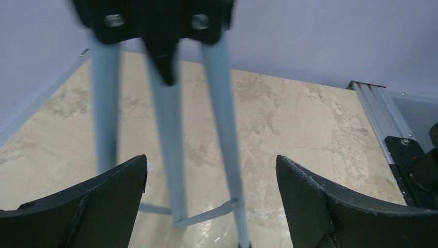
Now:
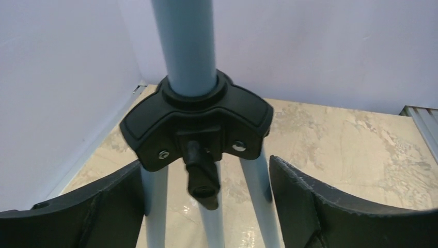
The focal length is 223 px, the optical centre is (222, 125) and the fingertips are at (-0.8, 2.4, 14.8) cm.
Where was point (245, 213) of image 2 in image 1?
[203, 177]
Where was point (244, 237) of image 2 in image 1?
[203, 205]
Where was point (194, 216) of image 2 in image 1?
[157, 172]
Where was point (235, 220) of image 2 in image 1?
[194, 183]
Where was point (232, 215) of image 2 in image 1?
[191, 178]
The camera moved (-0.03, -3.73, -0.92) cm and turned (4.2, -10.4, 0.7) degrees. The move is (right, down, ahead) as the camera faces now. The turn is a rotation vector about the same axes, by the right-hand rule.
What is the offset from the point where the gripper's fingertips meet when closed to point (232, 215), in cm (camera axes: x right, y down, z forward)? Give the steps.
Same point in image 1: (191, 178)
Lens distortion: small
Corrected for the turn = (191, 178) rotated by (-4.2, 10.4, -0.7) degrees = (232, 195)
Parallax in y = 195 - 215 = -20 px
Pixels from centre = 195 - 125 = 70 px
Depth = (focal length * move down - pixels from centre * move ahead) / parallax = (223 * (-3.73) - 70 * (-0.92)) / (-20) = (-831.79 - (-64.4)) / (-20) = -767.39 / (-20) = 38.4 cm
Right of the camera = (x - centre x) * depth / focal length = (232 - 222) * 38.4 / 223 = 1.7 cm
Down from the camera = (y - centre y) * depth / focal length = (215 - 125) * 38.4 / 223 = 15.5 cm
Offset = (right, down, depth) - fingertips = (1.7, 15.5, 38.4) - (-0.8, 2.4, 14.8) = (2.5, 13.1, 23.6) cm
Between the fingers? no
